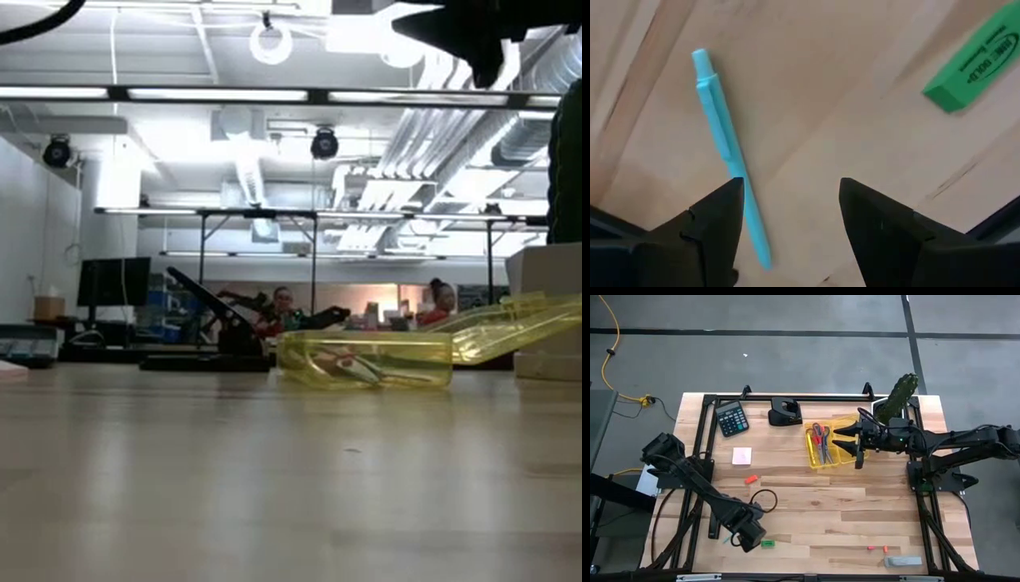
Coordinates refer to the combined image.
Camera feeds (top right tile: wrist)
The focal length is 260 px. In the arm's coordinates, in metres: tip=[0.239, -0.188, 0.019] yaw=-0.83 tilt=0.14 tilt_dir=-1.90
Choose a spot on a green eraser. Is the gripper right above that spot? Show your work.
Green eraser: pixel (973, 68)
Going straight down, the gripper lands at: (787, 150)
Gap right in the picture ≈ 0.087 m
Gap up in the picture ≈ 0.044 m
Picture right, in the arm's axes = (cos(yaw), sin(yaw)) = (cos(-0.83), sin(-0.83)) = (0.675, -0.738)
Picture up, in the arm's axes = (-sin(yaw), cos(yaw)) = (0.738, 0.675)
Move = gap right · picture right + gap up · picture up = 0.087 · (0.675, -0.738) + 0.044 · (0.738, 0.675) = (0.091, -0.035) m
New position = tip + move = (0.239, -0.188) + (0.091, -0.035) = (0.330, -0.223) m
Distance to move = √(0.091² + (-0.035)²) = 0.097 m
Lined up (within 0.02 m)? 0.097 ≥ 0.02, so no
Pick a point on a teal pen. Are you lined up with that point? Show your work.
Teal pen: pixel (725, 140)
Going straight down, the gripper lands at: (787, 150)
Gap right in the picture ≈ -0.031 m
Gap up in the picture ≈ 0.012 m
Picture right, in the arm's axes = (cos(yaw), sin(yaw)) = (cos(-0.83), sin(-0.83)) = (0.675, -0.738)
Picture up, in the arm's axes = (-sin(yaw), cos(yaw)) = (0.738, 0.675)
Move = gap right · picture right + gap up · picture up = -0.031 · (0.675, -0.738) + 0.012 · (0.738, 0.675) = (-0.012, 0.031) m
New position = tip + move = (0.239, -0.188) + (-0.012, 0.031) = (0.227, -0.157) m
Distance to move = √((-0.012)² + 0.031²) = 0.033 m
Lined up (within 0.02 m)? 0.033 ≥ 0.02, so no
